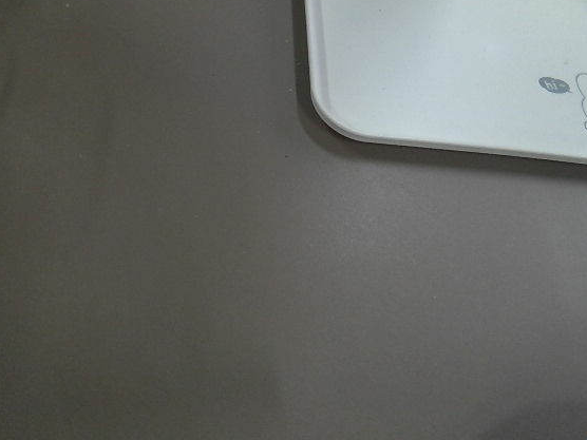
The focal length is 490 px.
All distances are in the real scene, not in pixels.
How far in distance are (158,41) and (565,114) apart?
0.300 metres

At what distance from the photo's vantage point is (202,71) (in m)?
0.312

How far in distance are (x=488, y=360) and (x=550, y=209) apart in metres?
0.121

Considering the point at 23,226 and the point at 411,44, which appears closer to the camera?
the point at 23,226

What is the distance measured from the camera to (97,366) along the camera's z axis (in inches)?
8.81

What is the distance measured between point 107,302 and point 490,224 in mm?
227

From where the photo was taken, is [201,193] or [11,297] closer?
[11,297]

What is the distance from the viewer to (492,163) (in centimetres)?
33.0

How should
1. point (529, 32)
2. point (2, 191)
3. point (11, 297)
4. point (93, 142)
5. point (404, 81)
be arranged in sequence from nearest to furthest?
point (11, 297) → point (2, 191) → point (93, 142) → point (404, 81) → point (529, 32)

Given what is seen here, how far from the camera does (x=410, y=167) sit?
1.028 ft

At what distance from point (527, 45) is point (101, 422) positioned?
40.2 centimetres

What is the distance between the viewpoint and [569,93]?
1.247 ft

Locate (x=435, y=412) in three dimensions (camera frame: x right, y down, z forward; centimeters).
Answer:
(7.2, 9.7, 24.6)

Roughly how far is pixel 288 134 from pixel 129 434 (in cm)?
18.4

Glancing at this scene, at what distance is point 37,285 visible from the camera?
0.768 feet

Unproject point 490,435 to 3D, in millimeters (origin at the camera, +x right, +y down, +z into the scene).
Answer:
(100, 109, 246)

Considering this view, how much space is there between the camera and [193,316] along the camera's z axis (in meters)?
0.243

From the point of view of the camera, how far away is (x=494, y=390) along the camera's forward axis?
25.7 centimetres

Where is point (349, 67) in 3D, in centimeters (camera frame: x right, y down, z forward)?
(3.9, -10.7, 34.1)

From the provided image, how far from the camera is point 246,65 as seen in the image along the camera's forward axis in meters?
0.323

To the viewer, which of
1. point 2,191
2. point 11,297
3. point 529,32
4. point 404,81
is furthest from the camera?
point 529,32

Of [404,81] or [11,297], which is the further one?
[404,81]

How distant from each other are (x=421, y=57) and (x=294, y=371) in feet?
0.816
